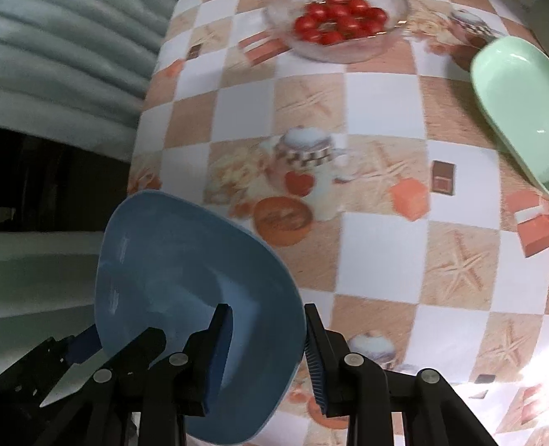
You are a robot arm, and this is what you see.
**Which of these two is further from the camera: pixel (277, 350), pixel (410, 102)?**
pixel (410, 102)

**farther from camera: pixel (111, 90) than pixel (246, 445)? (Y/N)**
Y

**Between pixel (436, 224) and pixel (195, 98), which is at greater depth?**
pixel (195, 98)

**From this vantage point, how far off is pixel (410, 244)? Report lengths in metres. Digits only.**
0.168

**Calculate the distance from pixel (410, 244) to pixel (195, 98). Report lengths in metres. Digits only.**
0.257

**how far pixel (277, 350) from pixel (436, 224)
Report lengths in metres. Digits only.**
0.141

